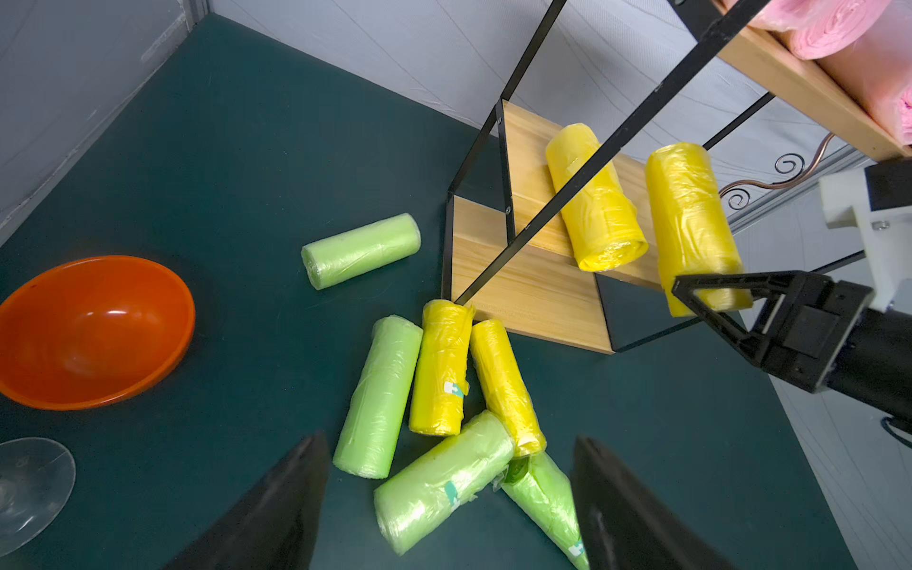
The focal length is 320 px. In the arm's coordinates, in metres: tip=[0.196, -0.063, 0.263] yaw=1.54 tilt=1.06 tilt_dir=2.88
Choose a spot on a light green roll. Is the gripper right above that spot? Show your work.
Light green roll: at (368, 438)
Spot straight below the gripper: (351, 475)
Offset right in the image ≈ 0.009 m
Offset up in the image ≈ 0.026 m
Image right, in the arm's axes = (cos(yaw), sin(yaw)) = (cos(1.54), sin(1.54)) = (0.031, 1.000)
Image up, in the arm's axes = (-sin(yaw), cos(yaw)) = (-1.000, 0.031)
Move = offset right * image right + offset up * image up = 0.009 * (0.031, 1.000) + 0.026 * (-1.000, 0.031) = (-0.026, 0.010) m
New position = tip + move = (0.196, -0.063) + (-0.026, 0.010) = (0.170, -0.053) m
Length of the move = sqrt((-0.026)^2 + 0.010^2) = 0.028 m
Lined up (within 0.02 m)? 0.028 >= 0.02, so no
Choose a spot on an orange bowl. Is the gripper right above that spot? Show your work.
Orange bowl: at (96, 323)
Spot straight below the gripper: (351, 475)
Offset right in the image ≈ -0.219 m
Offset up in the image ≈ 0.098 m
Image right, in the arm's axes = (cos(yaw), sin(yaw)) = (cos(1.54), sin(1.54)) = (0.031, 1.000)
Image up, in the arm's axes = (-sin(yaw), cos(yaw)) = (-1.000, 0.031)
Move = offset right * image right + offset up * image up = -0.219 * (0.031, 1.000) + 0.098 * (-1.000, 0.031) = (-0.105, -0.216) m
New position = tip + move = (0.196, -0.063) + (-0.105, -0.216) = (0.091, -0.279) m
Length of the move = sqrt((-0.105)^2 + (-0.216)^2) = 0.240 m
Lined up (within 0.02 m)? 0.240 >= 0.02, so no
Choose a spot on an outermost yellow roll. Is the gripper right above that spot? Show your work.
Outermost yellow roll: at (695, 240)
Spot straight below the gripper: (351, 475)
Offset right in the image ≈ 0.225 m
Offset up in the image ≈ 0.154 m
Image right, in the arm's axes = (cos(yaw), sin(yaw)) = (cos(1.54), sin(1.54)) = (0.031, 1.000)
Image up, in the arm's axes = (-sin(yaw), cos(yaw)) = (-1.000, 0.031)
Move = offset right * image right + offset up * image up = 0.225 * (0.031, 1.000) + 0.154 * (-1.000, 0.031) = (-0.147, 0.230) m
New position = tip + move = (0.196, -0.063) + (-0.147, 0.230) = (0.049, 0.167) m
Length of the move = sqrt((-0.147)^2 + 0.230^2) = 0.273 m
Lined up (within 0.02 m)? 0.273 >= 0.02, so no
